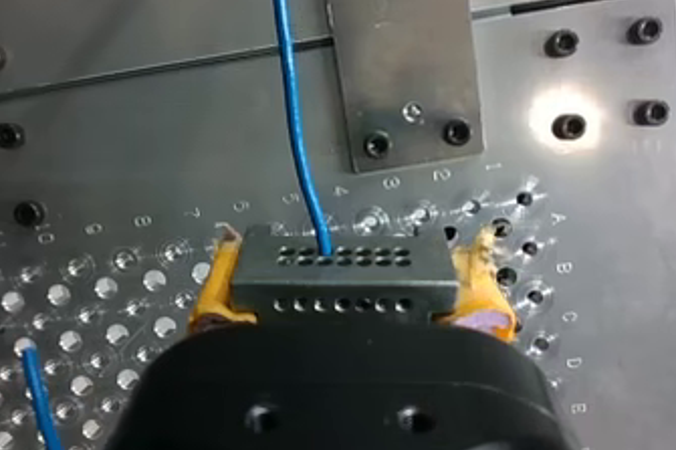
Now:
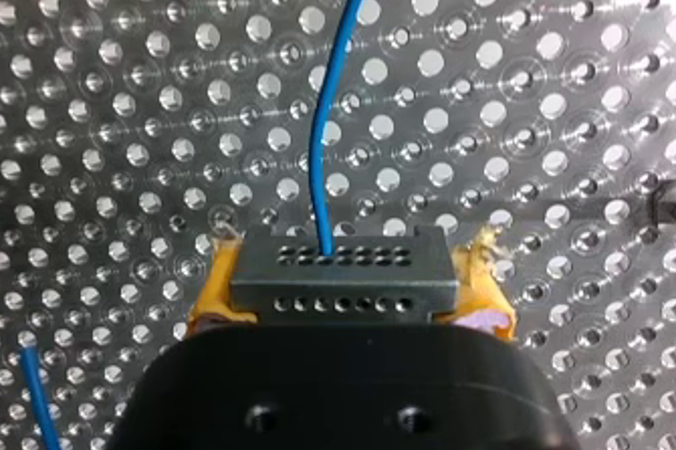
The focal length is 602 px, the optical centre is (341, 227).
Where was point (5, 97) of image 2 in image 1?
out of view
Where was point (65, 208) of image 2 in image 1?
out of view
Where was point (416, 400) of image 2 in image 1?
on the gripper
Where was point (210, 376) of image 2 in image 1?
on the gripper
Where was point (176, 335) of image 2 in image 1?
out of view
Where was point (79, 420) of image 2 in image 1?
out of view
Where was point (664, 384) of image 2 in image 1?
out of view
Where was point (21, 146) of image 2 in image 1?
out of view
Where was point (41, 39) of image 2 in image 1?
out of view
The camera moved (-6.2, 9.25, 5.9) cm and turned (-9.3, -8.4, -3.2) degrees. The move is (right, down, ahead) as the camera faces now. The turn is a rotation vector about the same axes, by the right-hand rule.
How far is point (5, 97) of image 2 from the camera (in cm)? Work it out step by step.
Same point in image 1: out of view, so can't triangulate
Depth ~ 25.1 cm
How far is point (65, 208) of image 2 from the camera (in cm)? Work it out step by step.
Same point in image 1: out of view, so can't triangulate
Depth ~ 26.4 cm
